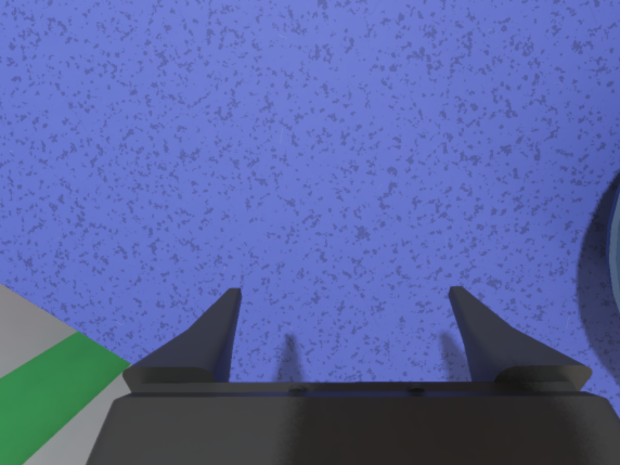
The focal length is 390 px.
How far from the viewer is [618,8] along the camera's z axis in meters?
0.21

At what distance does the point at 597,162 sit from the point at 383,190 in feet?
0.40

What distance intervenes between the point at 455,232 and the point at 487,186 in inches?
1.24

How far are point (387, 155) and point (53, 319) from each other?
499 mm

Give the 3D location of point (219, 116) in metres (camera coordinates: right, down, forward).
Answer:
(-0.054, -0.069, 0.231)

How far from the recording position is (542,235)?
228 millimetres

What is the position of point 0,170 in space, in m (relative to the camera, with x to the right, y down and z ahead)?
(-0.195, -0.039, 0.246)

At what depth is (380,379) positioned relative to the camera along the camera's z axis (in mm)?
249

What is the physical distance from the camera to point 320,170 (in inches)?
9.12

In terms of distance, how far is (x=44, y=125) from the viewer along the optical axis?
0.24 meters

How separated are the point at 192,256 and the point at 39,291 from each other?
10.8cm

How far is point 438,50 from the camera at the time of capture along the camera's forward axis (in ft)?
0.71

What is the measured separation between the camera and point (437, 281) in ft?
0.78

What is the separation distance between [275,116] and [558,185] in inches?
6.63

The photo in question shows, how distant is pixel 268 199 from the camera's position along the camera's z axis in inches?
9.31

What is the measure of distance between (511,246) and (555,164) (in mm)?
52

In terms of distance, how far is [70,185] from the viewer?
24.4cm

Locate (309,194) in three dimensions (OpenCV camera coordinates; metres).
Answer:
(0.000, -0.023, 0.234)
